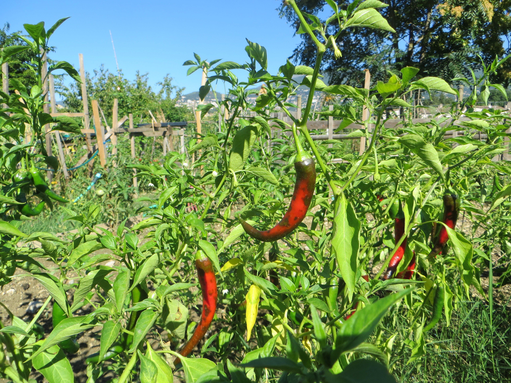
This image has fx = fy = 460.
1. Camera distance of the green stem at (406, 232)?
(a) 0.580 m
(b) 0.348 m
a
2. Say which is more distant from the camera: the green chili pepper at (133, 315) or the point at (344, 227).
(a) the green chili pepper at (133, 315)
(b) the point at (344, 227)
a
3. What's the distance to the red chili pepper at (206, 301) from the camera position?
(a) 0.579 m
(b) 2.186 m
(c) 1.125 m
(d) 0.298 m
a
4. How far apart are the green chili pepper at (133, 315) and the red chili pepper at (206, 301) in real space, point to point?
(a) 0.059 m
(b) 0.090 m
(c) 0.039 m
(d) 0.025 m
b
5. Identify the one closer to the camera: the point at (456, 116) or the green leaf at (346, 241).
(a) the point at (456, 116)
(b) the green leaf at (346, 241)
b
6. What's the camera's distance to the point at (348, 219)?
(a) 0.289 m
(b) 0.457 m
b
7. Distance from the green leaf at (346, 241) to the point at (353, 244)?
0.008 m
